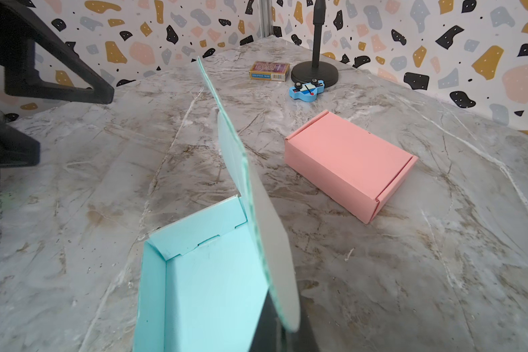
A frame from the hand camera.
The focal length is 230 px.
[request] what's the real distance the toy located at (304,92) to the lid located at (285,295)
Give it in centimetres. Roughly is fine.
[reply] Approximately 44 cm.
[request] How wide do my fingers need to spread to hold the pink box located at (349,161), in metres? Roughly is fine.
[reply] Approximately 0.11 m.
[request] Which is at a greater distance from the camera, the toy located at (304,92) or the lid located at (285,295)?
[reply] The toy.
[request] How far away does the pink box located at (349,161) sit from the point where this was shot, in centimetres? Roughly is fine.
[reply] Approximately 30 cm.
